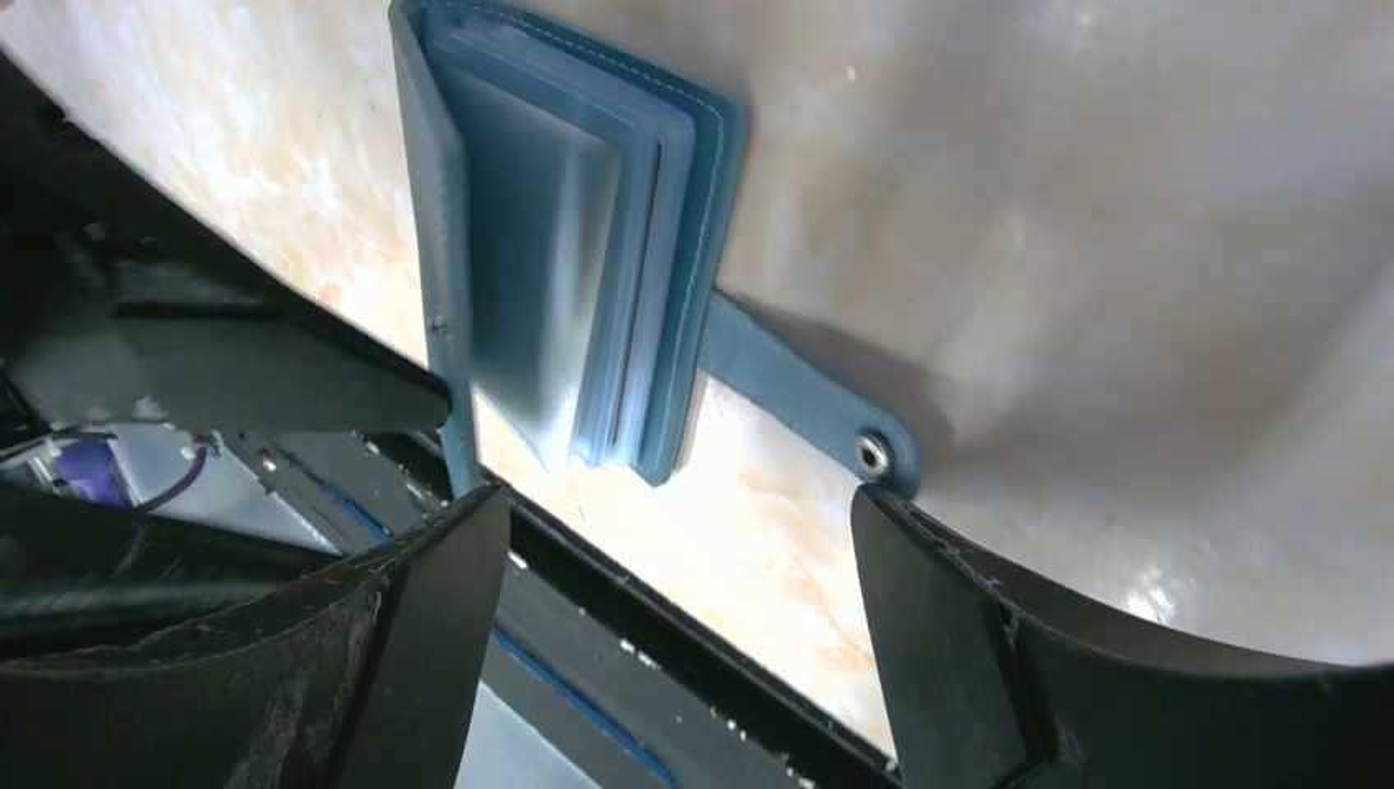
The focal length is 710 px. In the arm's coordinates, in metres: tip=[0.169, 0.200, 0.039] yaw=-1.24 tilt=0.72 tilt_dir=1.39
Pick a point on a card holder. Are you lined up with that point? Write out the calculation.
Card holder: at (572, 148)
Going straight down, the gripper lands at: (754, 435)
Gap right in the picture ≈ -0.031 m
Gap up in the picture ≈ 0.066 m
Picture right, in the arm's axes = (cos(yaw), sin(yaw)) = (cos(-1.24), sin(-1.24)) = (0.325, -0.946)
Picture up, in the arm's axes = (-sin(yaw), cos(yaw)) = (0.946, 0.325)
Move = gap right · picture right + gap up · picture up = -0.031 · (0.325, -0.946) + 0.066 · (0.946, 0.325) = (0.052, 0.051) m
Target = tip + move = (0.169, 0.200) + (0.052, 0.051) = (0.221, 0.251) m
Length of the move = √(0.052² + 0.051²) = 0.073 m
Lined up (within 0.02 m)? 0.073 ≥ 0.02, so no
